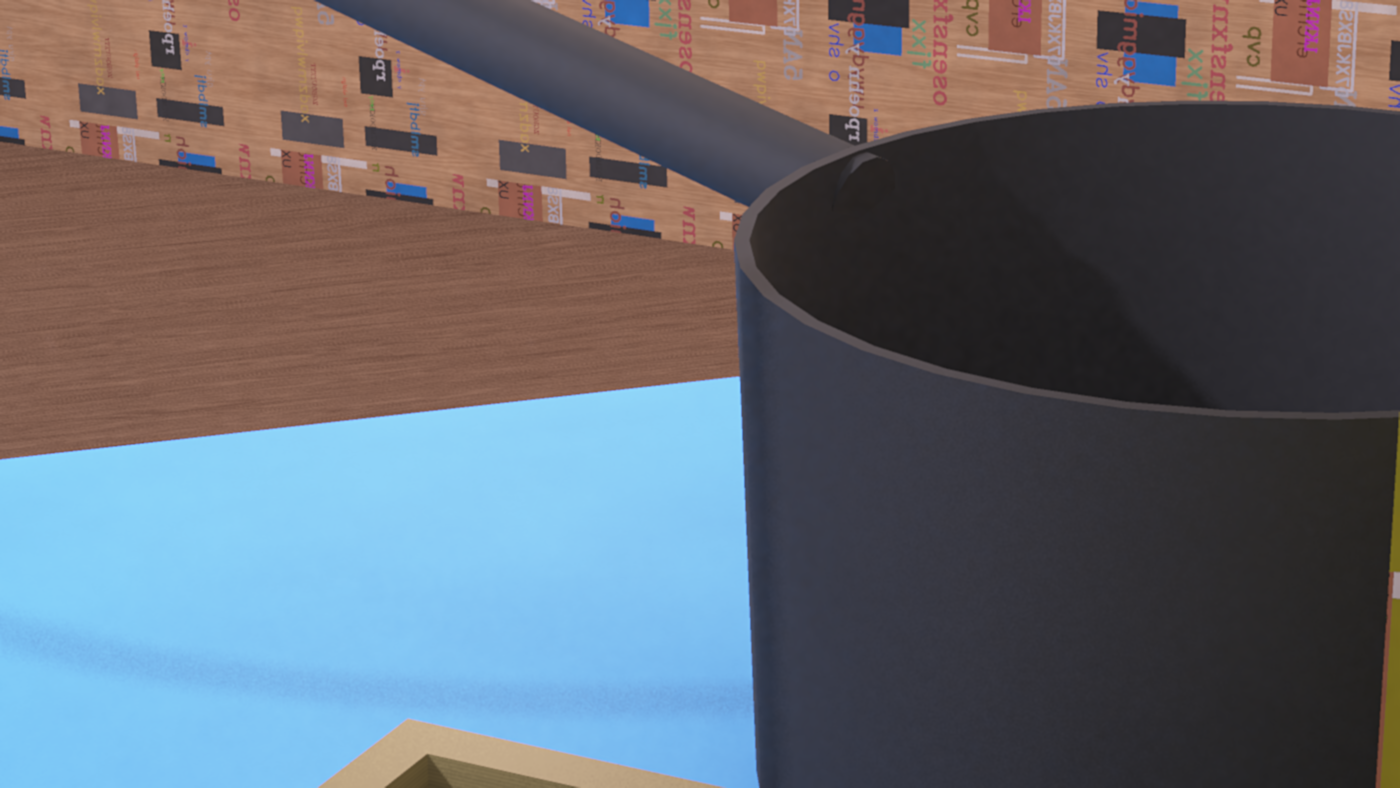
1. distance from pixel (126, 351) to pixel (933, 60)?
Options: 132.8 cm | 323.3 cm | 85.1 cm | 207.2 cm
85.1 cm
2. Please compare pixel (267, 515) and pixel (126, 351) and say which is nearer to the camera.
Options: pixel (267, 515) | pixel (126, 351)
pixel (267, 515)
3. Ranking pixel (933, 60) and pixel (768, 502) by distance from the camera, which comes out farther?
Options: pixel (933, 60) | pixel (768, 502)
pixel (933, 60)
